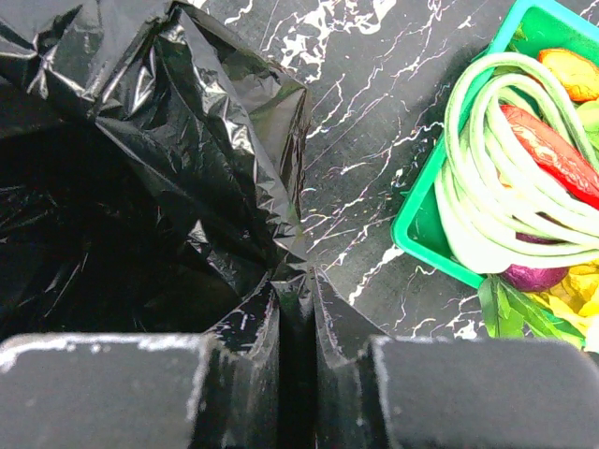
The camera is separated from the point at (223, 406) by 4.6 cm.
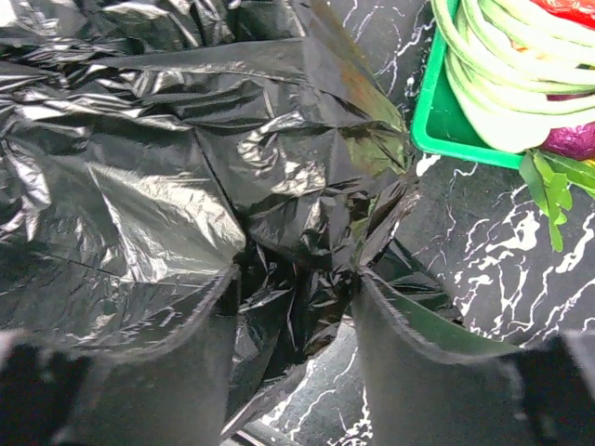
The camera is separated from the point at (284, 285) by 12.8 cm.
